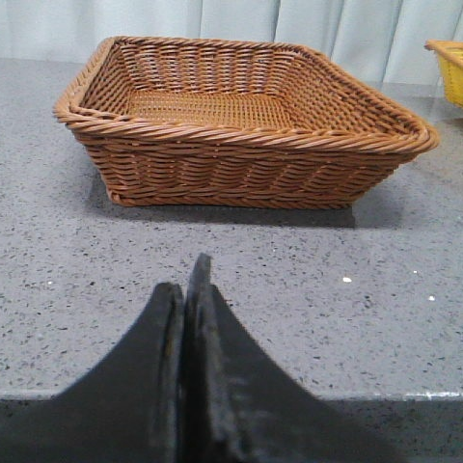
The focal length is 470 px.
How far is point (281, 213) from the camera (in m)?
0.327
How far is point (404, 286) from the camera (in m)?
0.260
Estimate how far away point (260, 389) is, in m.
0.071
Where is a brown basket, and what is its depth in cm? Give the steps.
Location: (238, 164)
Edge pixels: (58, 120), (429, 125)
Apparent size = √((429 - 58)² + (125 - 120)²) = 371 px
Actual size ≈ 23.2 cm
Distance = focal length · actual size / apparent size = 470 · 23.2 / 371 = 29.4 cm
